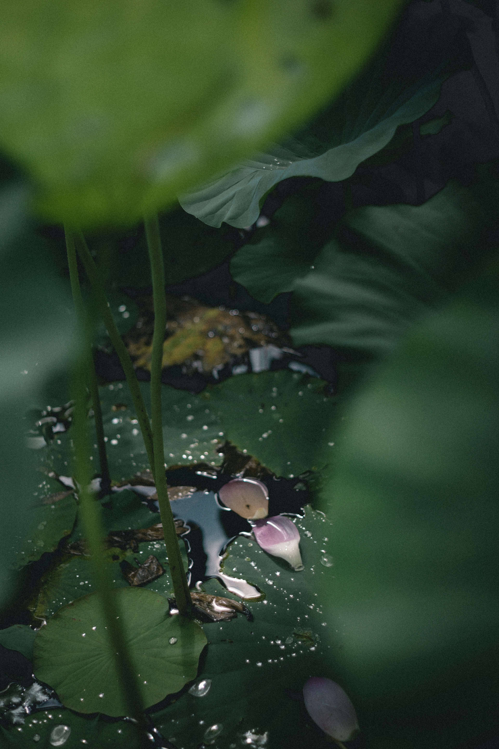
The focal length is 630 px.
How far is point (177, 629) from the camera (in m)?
0.81
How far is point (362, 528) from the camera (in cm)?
59.5
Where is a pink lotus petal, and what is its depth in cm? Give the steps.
Location: (331, 708)
Opposite edges: (309, 678), (351, 738)
Span in the image = sqrt((351 - 309)^2 + (738 - 678)^2) = 73 px
True span ≈ 8.5 cm
Depth = focal length * true span / span in the image = 630 * 8.5 / 73 = 73.4 cm
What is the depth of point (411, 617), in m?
0.58
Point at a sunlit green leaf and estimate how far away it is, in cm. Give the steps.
Location: (93, 658)
Opposite edges: (33, 661), (206, 640)
Span in the image = sqrt((206 - 33)^2 + (661 - 640)^2) = 174 px
True span ≈ 21.6 cm
Depth = focal length * true span / span in the image = 630 * 21.6 / 174 = 78.2 cm
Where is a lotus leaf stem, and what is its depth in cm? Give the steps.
Location: (158, 425)
Opposite edges: (150, 218), (179, 613)
Span in the image = sqrt((179 - 150)^2 + (613 - 218)^2) = 396 px
True span ≈ 44.5 cm
Depth = focal length * true span / span in the image = 630 * 44.5 / 396 = 70.8 cm
